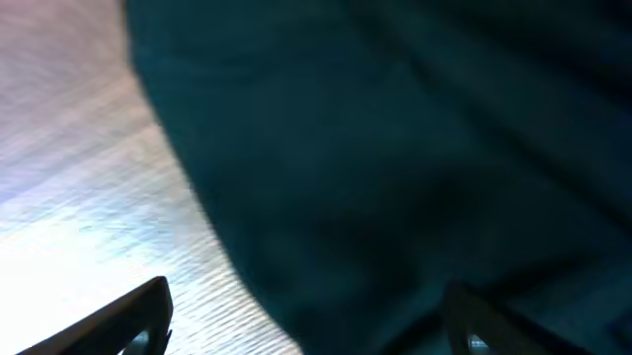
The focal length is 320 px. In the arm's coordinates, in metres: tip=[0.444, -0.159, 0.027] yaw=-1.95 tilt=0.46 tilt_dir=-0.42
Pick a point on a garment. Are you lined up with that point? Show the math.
Garment: at (398, 132)
Where the gripper would land: (311, 264)
Gap right in the image ≈ 0.036 m
Gap up in the image ≈ 0.054 m
Image right, in the arm's axes = (cos(yaw), sin(yaw)) = (cos(-1.95), sin(-1.95)) = (-0.370, -0.929)
Image up, in the arm's axes = (-sin(yaw), cos(yaw)) = (0.929, -0.370)
Move = gap right × image right + gap up × image up = 0.036 × (-0.370, -0.929) + 0.054 × (0.929, -0.370) = (0.037, -0.053) m
Goal = tip + move = (0.444, -0.159) + (0.037, -0.053) = (0.481, -0.212) m
Distance to move = √(0.037² + (-0.053)²) = 0.065 m
Lined up (within 0.02 m)? 0.065 ≥ 0.02, so no
